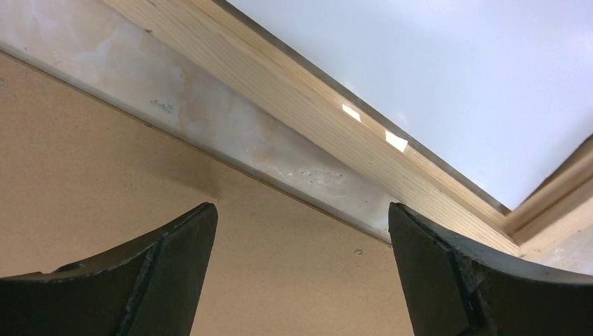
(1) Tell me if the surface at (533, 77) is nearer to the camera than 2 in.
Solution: no
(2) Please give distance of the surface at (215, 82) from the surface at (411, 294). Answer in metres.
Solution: About 0.121 m apart.
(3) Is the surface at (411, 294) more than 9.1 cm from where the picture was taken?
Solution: yes
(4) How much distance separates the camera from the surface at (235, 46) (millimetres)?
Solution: I'd say 112 mm.
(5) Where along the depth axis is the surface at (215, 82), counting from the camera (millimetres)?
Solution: Roughly 136 mm.
